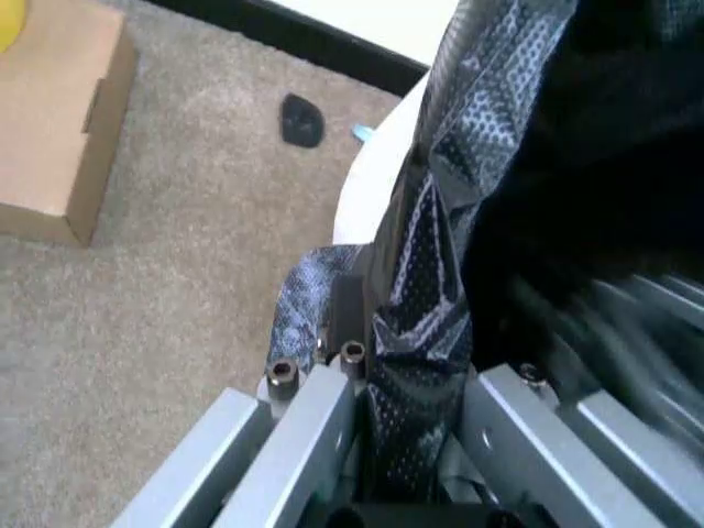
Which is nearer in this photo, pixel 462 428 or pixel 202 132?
pixel 462 428

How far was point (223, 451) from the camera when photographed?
0.234 ft

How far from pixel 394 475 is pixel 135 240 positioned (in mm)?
379

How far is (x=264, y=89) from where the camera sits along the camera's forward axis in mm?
476

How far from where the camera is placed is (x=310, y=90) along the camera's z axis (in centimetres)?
49.9

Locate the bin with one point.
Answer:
[369,183]

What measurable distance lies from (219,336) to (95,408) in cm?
11.8

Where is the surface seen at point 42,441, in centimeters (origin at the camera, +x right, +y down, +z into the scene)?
(-26.7, 11.4, 30.7)

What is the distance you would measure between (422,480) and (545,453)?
3.0cm

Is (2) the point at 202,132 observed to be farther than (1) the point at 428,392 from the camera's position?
Yes

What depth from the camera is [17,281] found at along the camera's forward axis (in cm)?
33.2

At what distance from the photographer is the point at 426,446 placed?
0.277 feet

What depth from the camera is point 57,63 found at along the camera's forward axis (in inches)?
13.41

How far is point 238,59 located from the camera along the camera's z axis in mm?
474

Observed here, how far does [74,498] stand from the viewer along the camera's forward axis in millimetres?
304

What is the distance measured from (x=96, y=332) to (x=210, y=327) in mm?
104

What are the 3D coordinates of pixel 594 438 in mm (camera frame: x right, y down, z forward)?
(53, 28, 76)

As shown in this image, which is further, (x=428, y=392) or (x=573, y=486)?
(x=428, y=392)
